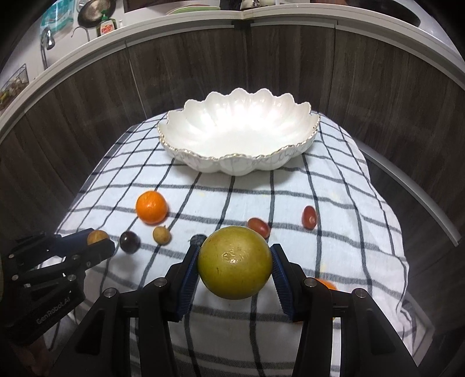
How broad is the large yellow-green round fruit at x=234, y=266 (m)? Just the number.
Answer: 0.042
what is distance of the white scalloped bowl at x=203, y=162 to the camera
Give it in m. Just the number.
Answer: 0.217
